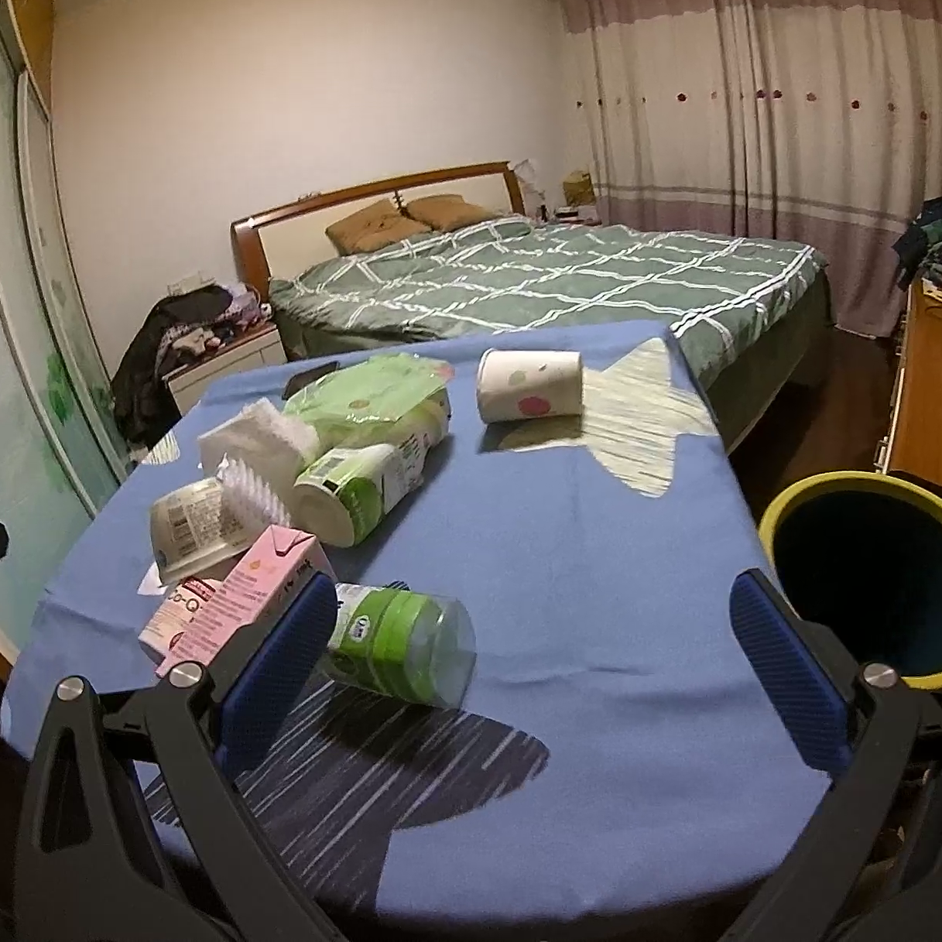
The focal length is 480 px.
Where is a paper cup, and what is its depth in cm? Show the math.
Pixel: (530, 395)
Edges: (477, 387), (583, 387)
Size in pixels = 583 − 477 = 106 px
True size ≈ 8.7 cm
Depth = focal length × true size ÷ size in pixels = 480 × 8.7 ÷ 106 = 39.4 cm
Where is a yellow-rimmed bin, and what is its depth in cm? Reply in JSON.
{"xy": [882, 571], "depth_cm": 36.9}
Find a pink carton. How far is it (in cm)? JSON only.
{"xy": [240, 602], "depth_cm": 20.5}
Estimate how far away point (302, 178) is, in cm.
204.8
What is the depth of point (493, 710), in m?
0.200
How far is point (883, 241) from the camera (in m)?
1.982
